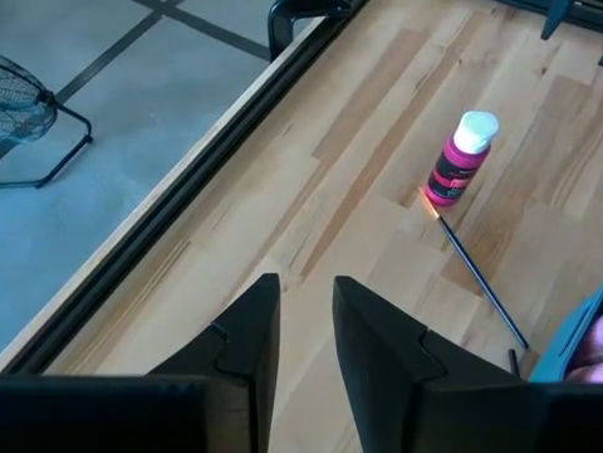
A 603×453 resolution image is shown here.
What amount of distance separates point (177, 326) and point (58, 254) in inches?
47.59

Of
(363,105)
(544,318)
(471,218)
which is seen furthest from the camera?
(363,105)

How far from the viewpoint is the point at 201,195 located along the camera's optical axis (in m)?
0.406

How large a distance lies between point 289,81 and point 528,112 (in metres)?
0.258

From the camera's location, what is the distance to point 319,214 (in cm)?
39.4

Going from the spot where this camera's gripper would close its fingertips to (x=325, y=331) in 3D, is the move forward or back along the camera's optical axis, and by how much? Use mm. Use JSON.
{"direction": "forward", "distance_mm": 233}

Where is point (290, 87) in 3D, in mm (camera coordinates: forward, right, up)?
(467, -13, 159)

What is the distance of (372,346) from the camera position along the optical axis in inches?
2.98

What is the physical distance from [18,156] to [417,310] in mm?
1716

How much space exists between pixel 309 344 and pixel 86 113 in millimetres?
1649

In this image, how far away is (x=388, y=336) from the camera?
0.237ft

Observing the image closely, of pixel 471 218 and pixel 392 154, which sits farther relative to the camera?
pixel 392 154

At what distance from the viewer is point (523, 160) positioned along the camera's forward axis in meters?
0.418

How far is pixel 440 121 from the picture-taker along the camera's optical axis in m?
0.444

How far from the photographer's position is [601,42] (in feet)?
1.616

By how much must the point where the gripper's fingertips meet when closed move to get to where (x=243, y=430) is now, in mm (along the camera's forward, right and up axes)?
(-63, -9, -4)

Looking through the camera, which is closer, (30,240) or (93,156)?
(30,240)

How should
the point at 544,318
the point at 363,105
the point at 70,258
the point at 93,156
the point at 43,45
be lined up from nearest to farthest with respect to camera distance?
the point at 544,318
the point at 363,105
the point at 70,258
the point at 93,156
the point at 43,45

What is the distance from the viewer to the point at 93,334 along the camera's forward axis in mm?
342

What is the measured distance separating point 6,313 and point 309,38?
130.5 centimetres

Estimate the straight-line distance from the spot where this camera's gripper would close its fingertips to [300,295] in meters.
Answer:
0.251

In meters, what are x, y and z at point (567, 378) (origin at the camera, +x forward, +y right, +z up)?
(0.279, 0.175, -0.100)

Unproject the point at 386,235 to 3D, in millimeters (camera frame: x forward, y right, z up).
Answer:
(382, 77, -9)

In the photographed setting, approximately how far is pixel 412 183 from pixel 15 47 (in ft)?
7.164

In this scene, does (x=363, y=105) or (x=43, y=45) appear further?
(x=43, y=45)

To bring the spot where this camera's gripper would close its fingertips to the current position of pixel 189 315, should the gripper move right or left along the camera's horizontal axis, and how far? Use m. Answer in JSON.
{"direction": "left", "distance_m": 0.101}

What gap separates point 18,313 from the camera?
4.016 ft
